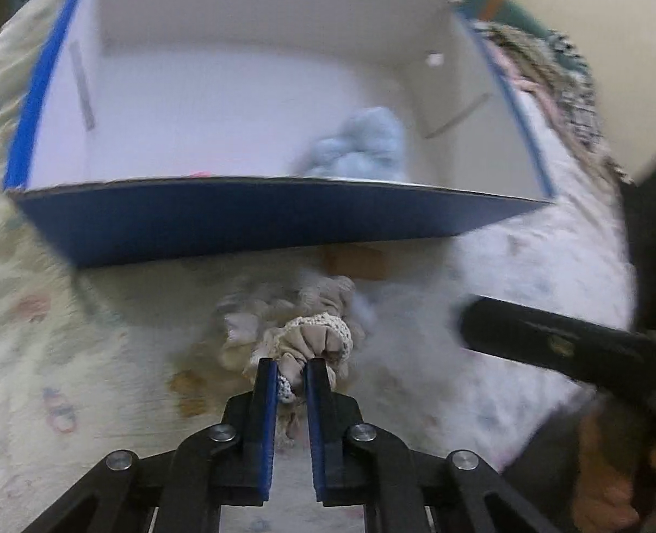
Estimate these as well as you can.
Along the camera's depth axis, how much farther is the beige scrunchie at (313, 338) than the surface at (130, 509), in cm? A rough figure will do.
8
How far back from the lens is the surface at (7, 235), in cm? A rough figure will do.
14
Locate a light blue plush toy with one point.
(360, 142)
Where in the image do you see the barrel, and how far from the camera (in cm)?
Not in frame
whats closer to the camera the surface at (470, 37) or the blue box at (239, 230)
blue box at (239, 230)
